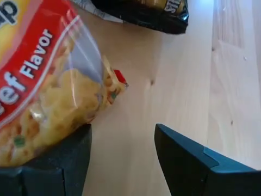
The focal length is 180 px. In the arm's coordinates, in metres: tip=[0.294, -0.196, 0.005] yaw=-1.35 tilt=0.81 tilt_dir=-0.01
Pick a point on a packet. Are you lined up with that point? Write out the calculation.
Packet: at (12, 93)
Going straight down, the gripper lands at: (118, 133)
Offset right in the picture ≈ -0.057 m
Offset up in the picture ≈ 0.003 m
Picture right, in the arm's axes = (cos(yaw), sin(yaw)) = (cos(-1.35), sin(-1.35)) = (0.219, -0.976)
Picture up, in the arm's axes = (-sin(yaw), cos(yaw)) = (0.976, 0.219)
Move = offset right × picture right + offset up × picture up = -0.057 × (0.219, -0.976) + 0.003 × (0.976, 0.219) = (-0.010, 0.056) m
New position = tip + move = (0.294, -0.196) + (-0.010, 0.056) = (0.284, -0.140) m
Length of the move = √((-0.010)² + 0.056²) = 0.057 m
Lined up (within 0.02 m)? 0.057 ≥ 0.02, so no
